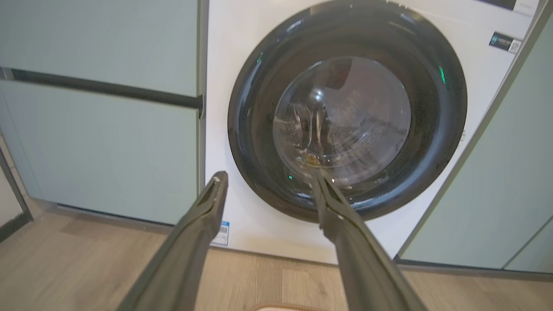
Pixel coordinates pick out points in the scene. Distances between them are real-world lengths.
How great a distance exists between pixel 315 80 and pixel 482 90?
34.6 cm

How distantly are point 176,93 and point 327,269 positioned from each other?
2.237 feet

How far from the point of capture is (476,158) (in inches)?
19.79

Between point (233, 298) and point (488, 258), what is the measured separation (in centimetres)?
84.7

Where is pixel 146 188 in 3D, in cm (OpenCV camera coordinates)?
(-36.3, 10.8, 58.8)

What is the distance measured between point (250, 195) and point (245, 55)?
13.43 inches

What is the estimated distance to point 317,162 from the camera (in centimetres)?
52.3

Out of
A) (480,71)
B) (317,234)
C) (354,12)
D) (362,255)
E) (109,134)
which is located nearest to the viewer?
(362,255)

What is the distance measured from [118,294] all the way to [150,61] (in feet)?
1.950

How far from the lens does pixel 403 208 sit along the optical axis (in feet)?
1.814

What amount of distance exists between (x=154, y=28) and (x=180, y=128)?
0.208 metres

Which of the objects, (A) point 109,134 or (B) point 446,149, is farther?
(A) point 109,134

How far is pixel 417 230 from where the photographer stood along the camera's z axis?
61.3cm

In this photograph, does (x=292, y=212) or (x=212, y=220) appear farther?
(x=292, y=212)

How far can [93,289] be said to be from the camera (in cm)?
52.9

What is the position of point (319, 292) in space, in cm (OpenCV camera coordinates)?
(13.1, 42.4, 61.7)

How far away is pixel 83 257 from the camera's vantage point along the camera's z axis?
23.63 inches

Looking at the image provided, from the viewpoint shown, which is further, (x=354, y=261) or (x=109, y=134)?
(x=109, y=134)

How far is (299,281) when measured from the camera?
63.9 centimetres

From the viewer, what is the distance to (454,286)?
0.707 m

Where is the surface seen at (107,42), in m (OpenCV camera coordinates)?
(-0.339, -0.216, 0.412)

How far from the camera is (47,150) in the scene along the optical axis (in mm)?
545

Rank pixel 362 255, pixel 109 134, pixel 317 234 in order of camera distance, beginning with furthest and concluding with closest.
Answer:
1. pixel 317 234
2. pixel 109 134
3. pixel 362 255
